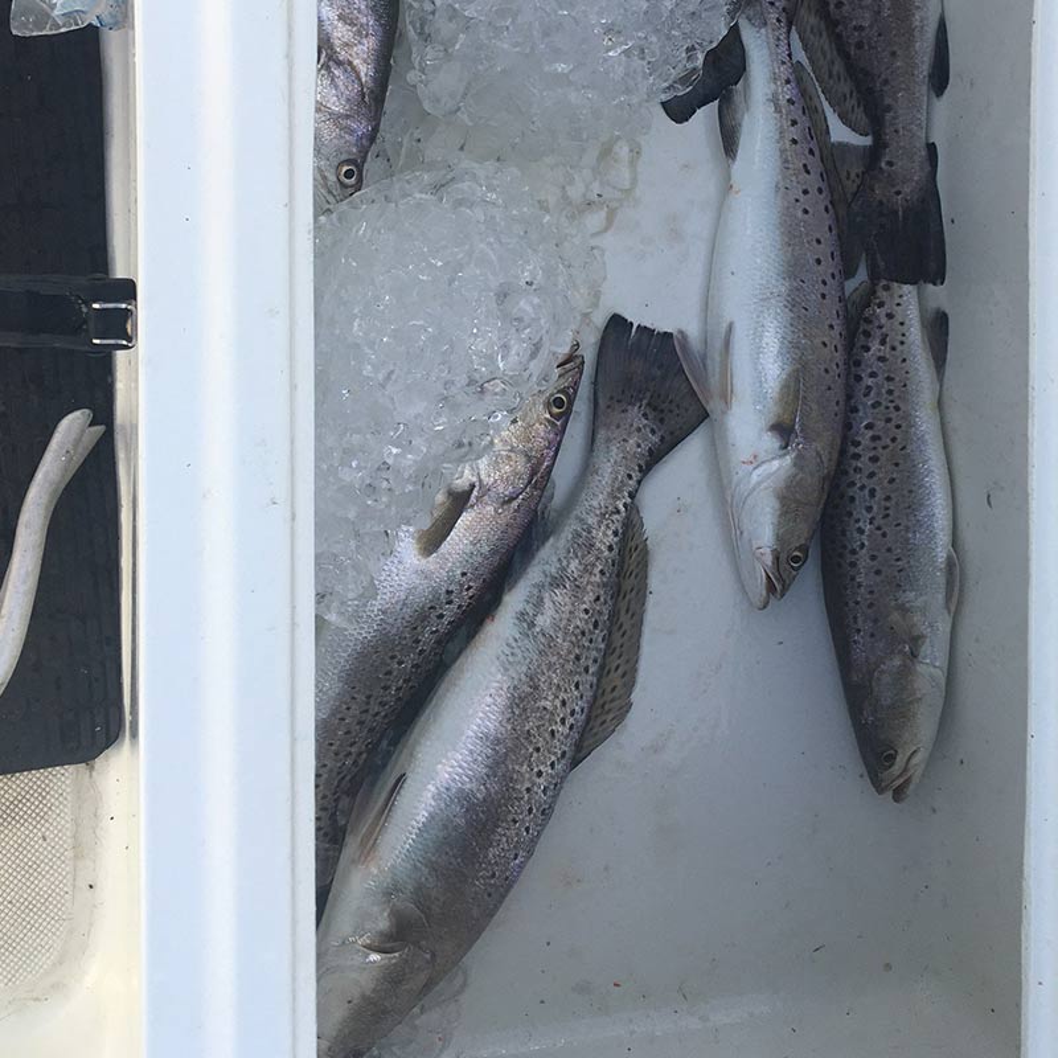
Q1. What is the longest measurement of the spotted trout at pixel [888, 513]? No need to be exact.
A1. 430 millimeters

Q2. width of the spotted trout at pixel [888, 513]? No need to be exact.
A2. 74 millimeters

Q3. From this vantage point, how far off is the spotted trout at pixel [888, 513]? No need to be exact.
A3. 1014 millimeters

